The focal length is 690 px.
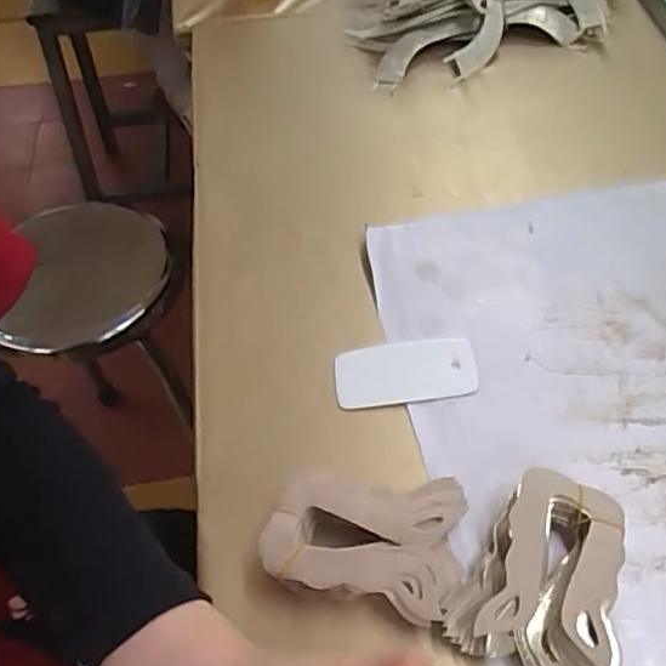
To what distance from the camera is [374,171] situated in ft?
2.133

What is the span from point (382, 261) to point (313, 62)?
30.7 centimetres

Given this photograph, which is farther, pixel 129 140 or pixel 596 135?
pixel 129 140

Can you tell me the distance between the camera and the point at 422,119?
0.682m

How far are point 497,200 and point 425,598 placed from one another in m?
0.361

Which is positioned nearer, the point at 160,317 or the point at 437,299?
the point at 437,299

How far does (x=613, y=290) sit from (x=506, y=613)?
0.924 ft

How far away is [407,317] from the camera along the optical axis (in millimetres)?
537

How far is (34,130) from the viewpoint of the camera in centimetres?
183.5

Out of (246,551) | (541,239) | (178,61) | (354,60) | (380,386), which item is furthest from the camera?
(178,61)

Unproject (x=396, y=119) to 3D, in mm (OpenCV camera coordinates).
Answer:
(64, -210, 691)

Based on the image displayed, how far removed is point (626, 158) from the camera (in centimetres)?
62.2

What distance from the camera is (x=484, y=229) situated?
57.8cm

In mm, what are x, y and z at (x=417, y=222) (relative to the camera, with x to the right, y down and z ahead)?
(74, -94, 592)

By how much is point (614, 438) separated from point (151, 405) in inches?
29.76

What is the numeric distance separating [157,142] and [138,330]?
2.872 feet

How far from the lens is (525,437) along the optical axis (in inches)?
18.21

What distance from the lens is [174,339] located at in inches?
35.99

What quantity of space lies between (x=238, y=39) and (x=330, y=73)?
0.398ft

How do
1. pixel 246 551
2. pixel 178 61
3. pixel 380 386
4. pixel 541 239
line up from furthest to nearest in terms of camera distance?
pixel 178 61, pixel 541 239, pixel 380 386, pixel 246 551

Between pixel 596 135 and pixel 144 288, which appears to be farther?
pixel 144 288

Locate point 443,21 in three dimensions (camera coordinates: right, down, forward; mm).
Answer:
(116, -321, 724)

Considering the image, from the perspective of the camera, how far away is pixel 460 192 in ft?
1.998
